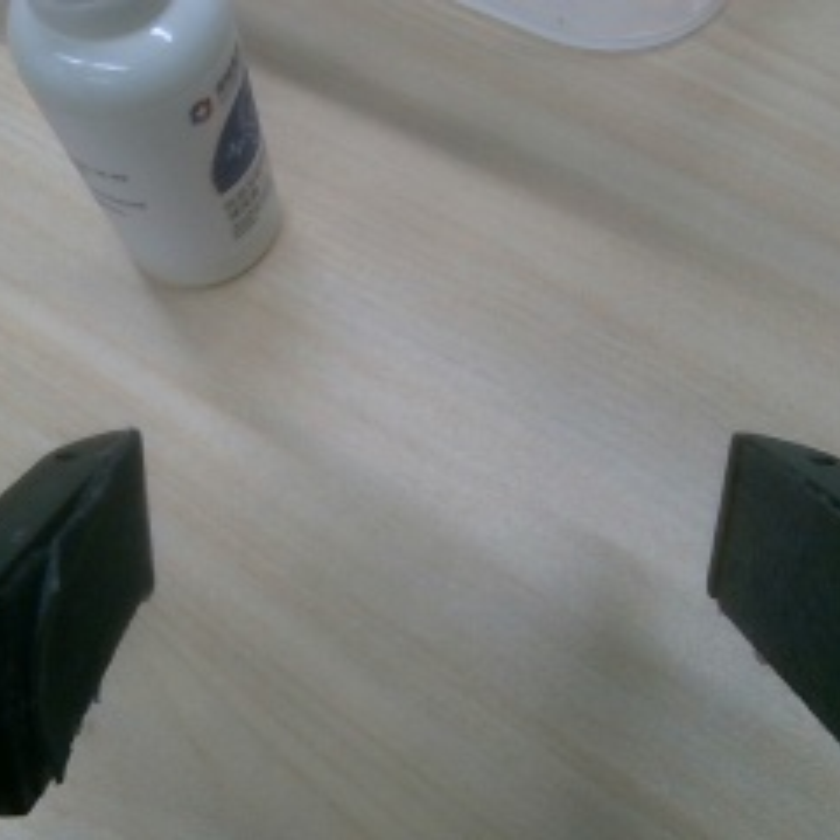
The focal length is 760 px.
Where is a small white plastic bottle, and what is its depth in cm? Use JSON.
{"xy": [131, 64], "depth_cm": 9.7}
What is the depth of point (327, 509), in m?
0.13
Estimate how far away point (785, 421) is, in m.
0.13
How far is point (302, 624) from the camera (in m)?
0.12
